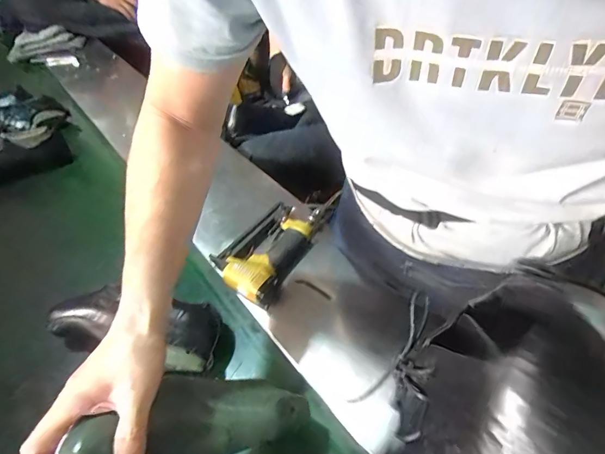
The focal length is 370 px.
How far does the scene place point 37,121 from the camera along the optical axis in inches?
41.18

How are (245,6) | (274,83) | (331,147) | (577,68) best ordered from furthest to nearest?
(274,83), (331,147), (245,6), (577,68)

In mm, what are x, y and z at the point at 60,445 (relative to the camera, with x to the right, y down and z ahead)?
(-188, 169, 286)

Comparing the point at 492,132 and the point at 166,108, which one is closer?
the point at 492,132

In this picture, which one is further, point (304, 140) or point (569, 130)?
point (304, 140)

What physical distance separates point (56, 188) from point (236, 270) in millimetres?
785

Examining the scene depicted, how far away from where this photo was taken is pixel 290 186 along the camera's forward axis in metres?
0.981

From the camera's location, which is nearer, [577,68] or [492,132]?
[577,68]

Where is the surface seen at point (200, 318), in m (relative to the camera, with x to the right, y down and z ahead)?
(-0.158, 0.141, 0.570)

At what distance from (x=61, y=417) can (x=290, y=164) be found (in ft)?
2.540

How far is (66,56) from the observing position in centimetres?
143.1

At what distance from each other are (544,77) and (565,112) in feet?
0.103

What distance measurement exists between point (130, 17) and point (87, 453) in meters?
1.906

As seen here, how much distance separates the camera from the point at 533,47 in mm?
205

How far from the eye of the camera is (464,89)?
0.792 feet

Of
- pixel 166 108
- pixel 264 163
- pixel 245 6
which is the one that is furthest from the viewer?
pixel 264 163

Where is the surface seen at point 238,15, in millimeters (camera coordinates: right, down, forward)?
(-47, -157, 274)

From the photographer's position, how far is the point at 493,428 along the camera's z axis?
0.184m

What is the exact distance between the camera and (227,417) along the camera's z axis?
371 millimetres

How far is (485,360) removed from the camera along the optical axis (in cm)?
19.8

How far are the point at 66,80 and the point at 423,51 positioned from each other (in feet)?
5.062

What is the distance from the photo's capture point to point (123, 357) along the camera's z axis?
30.8 centimetres

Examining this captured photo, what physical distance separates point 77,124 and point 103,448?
116.1 cm
